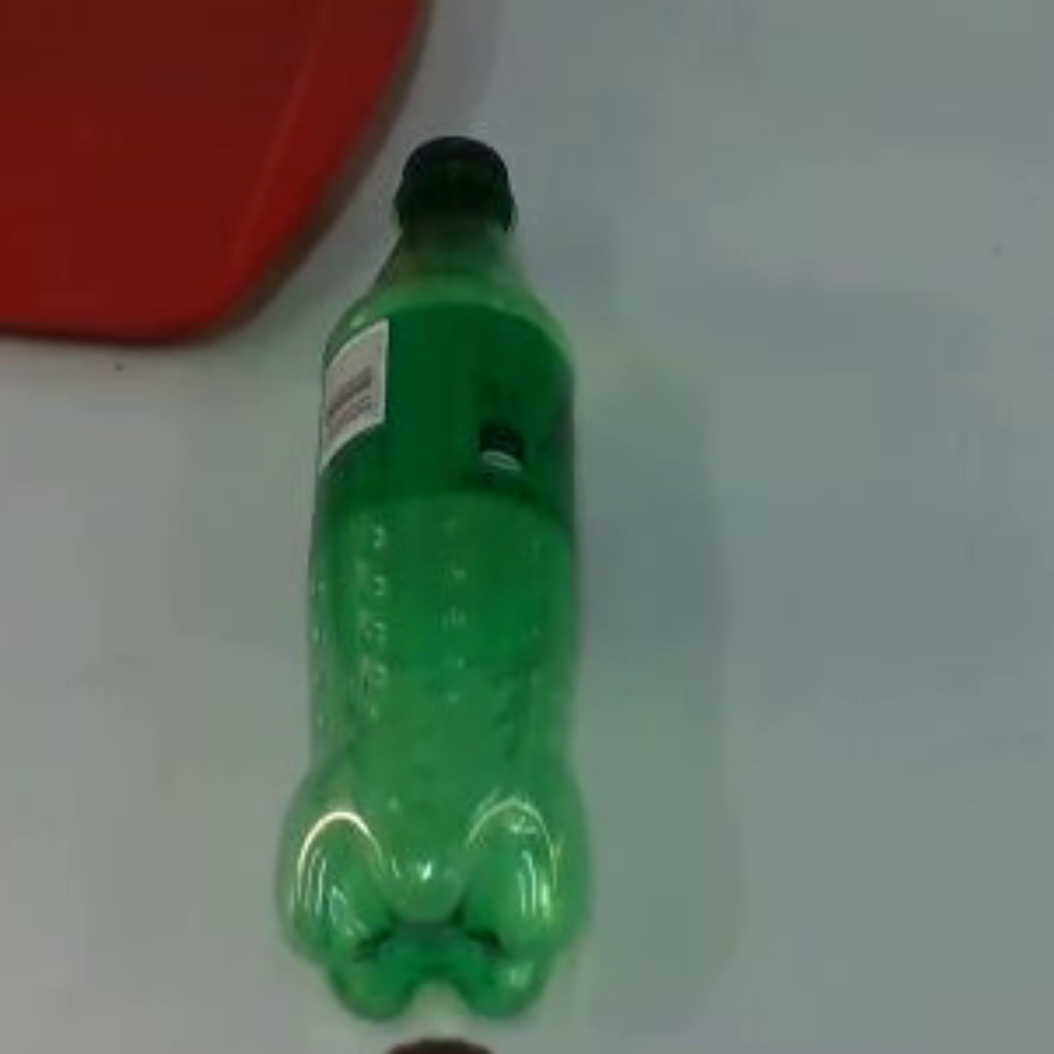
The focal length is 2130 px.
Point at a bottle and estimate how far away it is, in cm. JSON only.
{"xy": [432, 852], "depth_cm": 40.7}
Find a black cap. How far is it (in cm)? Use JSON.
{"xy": [453, 173], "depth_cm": 54.7}
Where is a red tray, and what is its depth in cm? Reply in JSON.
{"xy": [57, 82], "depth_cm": 63.7}
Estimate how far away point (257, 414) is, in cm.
55.3
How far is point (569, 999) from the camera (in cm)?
44.3
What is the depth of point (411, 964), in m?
0.423
